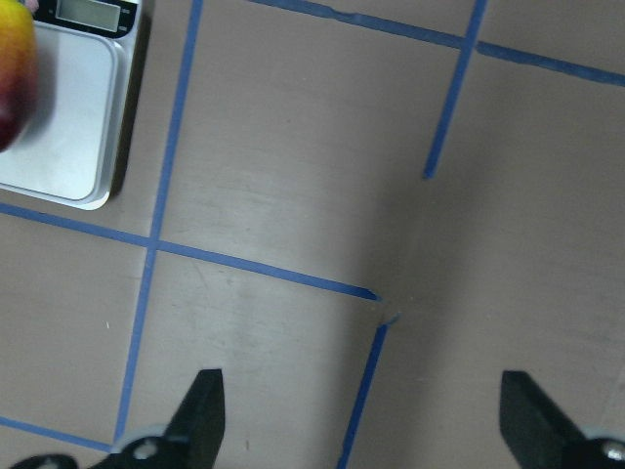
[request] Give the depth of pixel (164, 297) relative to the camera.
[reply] approx. 45cm
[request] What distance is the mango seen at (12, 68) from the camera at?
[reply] approx. 35cm
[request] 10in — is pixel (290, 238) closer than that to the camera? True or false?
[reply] false
